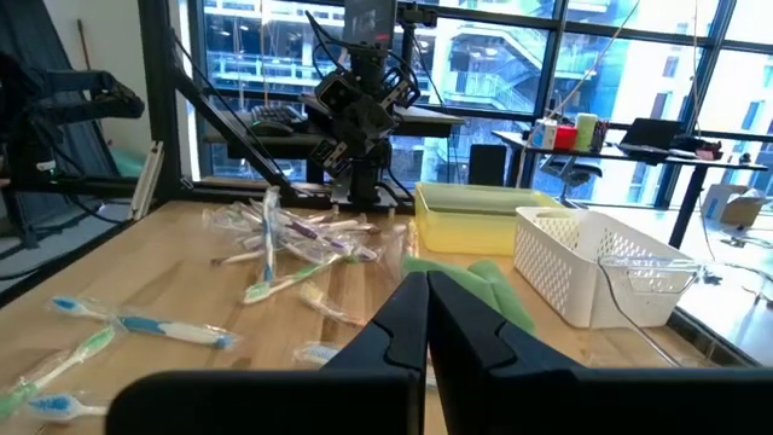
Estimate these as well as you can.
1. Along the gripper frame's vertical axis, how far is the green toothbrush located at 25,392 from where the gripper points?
0.167 m down
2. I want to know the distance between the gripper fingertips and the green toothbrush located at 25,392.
0.354 m
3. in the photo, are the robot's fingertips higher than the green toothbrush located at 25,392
yes
